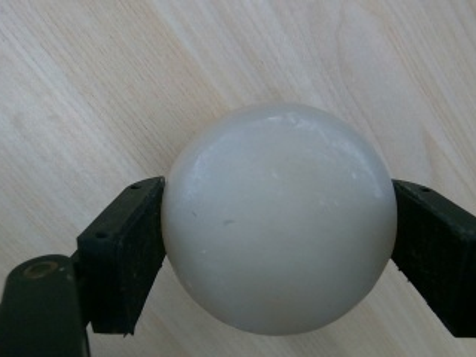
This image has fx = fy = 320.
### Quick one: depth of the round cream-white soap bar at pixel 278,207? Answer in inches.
2.9

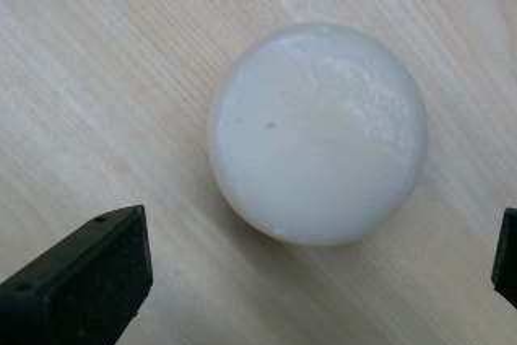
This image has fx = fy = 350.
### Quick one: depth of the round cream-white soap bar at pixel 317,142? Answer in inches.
3.8

